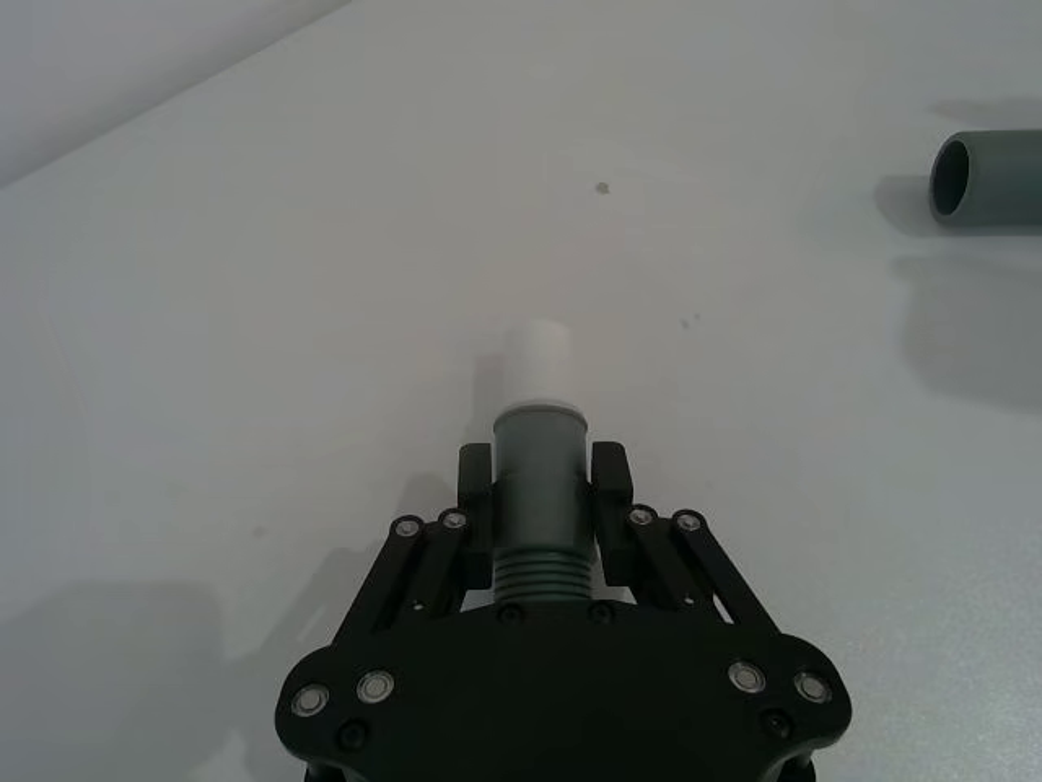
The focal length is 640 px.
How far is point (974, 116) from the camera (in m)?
0.261
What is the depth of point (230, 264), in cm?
23.6
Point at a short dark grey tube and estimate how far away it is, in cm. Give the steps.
Pixel: (985, 178)
Edges: (985, 131), (985, 225)
Size in pixels = 225 − 131 = 94 px
Actual size ≈ 3.2 cm
Distance = focal length × actual size ÷ size in pixels = 640 × 3.2 ÷ 94 = 21.8 cm
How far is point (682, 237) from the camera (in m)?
0.224
